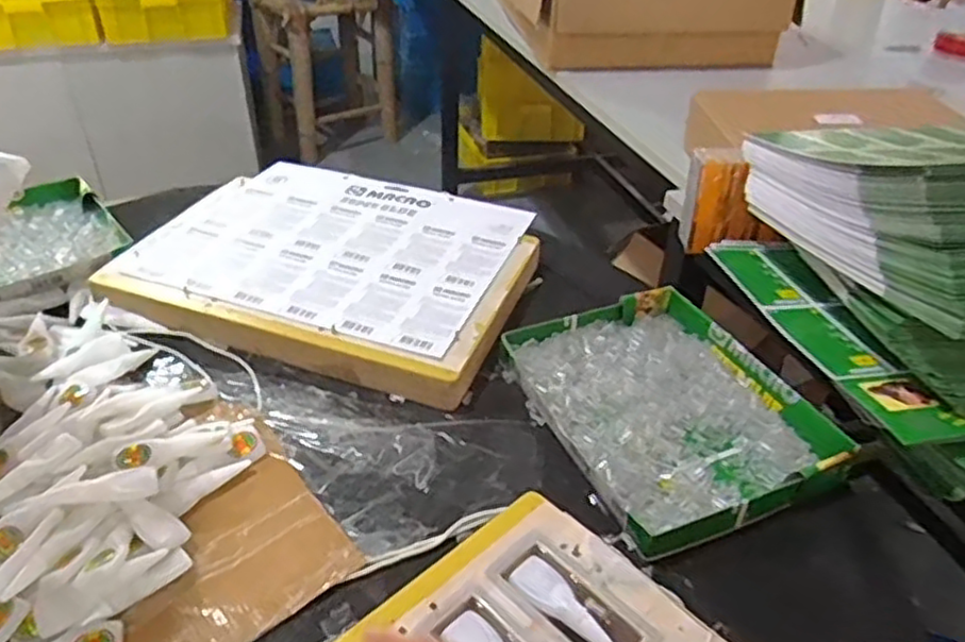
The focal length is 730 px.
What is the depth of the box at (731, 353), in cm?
65.8
